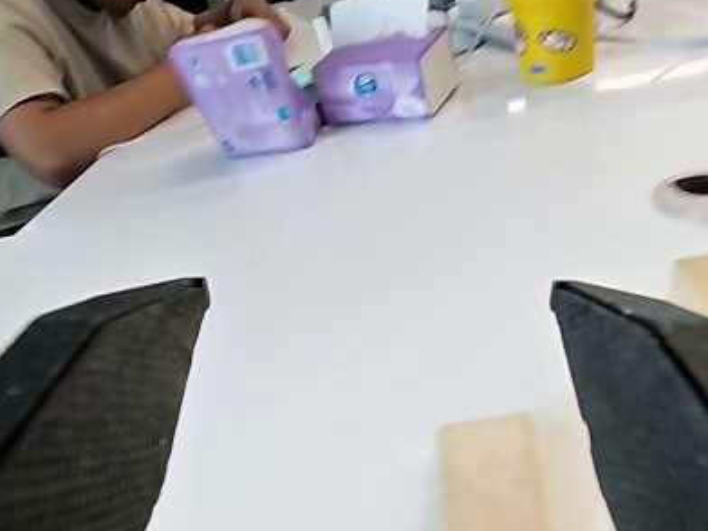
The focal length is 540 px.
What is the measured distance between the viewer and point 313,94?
559 millimetres

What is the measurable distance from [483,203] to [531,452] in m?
0.207

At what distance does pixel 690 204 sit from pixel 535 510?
21.0 cm

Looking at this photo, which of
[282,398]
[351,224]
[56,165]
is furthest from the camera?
[56,165]

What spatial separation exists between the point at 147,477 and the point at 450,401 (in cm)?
18.1

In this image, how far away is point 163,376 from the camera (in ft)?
0.273

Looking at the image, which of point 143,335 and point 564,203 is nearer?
point 143,335

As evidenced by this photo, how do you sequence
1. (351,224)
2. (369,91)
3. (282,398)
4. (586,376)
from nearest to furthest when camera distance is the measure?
(586,376) < (282,398) < (351,224) < (369,91)

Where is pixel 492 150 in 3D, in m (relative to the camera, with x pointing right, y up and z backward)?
(0.110, 0.091, -0.426)

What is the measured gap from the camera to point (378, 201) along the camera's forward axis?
40.9 centimetres

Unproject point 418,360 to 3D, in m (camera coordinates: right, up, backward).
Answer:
(0.032, -0.047, -0.267)

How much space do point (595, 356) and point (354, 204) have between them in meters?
0.342

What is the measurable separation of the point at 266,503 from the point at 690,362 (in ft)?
0.659

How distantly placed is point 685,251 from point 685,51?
1.009 ft

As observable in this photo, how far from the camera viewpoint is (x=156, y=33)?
0.992 meters

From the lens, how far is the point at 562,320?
0.094m

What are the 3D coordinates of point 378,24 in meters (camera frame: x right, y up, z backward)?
(0.024, 0.237, -0.531)

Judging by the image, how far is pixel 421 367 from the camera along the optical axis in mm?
263

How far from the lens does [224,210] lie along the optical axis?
0.471 metres

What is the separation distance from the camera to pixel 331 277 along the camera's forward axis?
0.345m

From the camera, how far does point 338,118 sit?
56.1cm

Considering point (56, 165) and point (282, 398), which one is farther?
point (56, 165)

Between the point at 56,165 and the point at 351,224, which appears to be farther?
the point at 56,165
